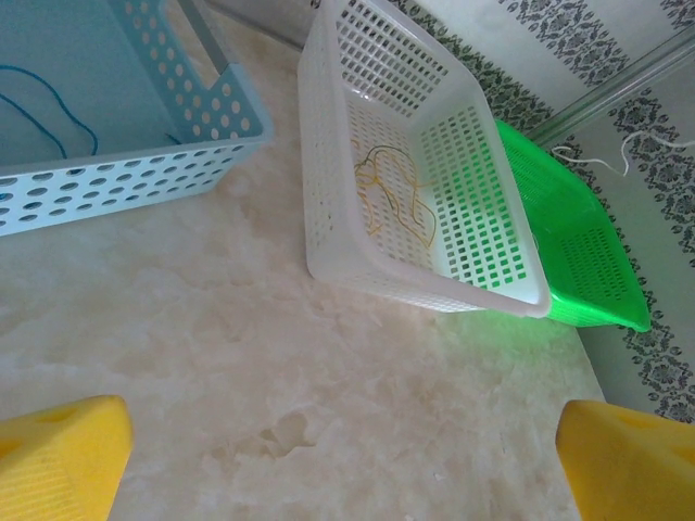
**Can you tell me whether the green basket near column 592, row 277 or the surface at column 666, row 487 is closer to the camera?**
surface at column 666, row 487

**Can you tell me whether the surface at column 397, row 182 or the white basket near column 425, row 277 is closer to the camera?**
white basket near column 425, row 277

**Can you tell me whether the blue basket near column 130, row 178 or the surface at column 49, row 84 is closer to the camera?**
blue basket near column 130, row 178

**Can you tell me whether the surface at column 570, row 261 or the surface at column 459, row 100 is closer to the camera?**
surface at column 459, row 100

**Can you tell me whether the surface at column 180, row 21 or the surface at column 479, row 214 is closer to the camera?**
surface at column 180, row 21

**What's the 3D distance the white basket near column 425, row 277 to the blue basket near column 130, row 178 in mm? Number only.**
199

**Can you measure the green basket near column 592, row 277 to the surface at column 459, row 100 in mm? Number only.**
397

